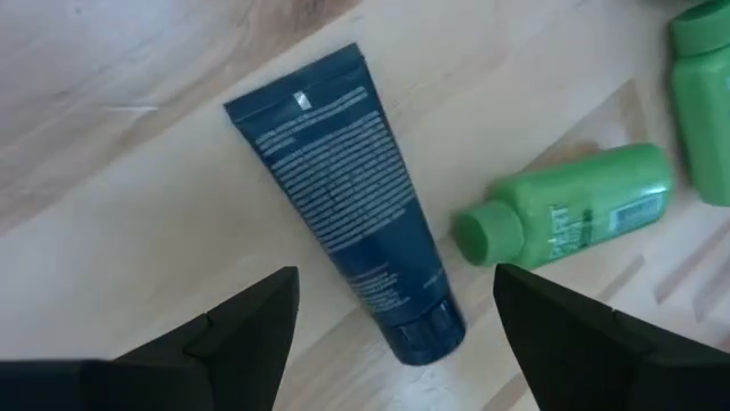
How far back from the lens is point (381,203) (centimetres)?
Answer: about 11.5 centimetres
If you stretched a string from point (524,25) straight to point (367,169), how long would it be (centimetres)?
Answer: about 8.9 centimetres
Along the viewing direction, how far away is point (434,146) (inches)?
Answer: about 5.4 inches
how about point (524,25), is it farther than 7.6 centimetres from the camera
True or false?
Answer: true
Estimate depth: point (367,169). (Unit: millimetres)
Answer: about 114 millimetres
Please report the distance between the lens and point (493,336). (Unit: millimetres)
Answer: about 172 millimetres
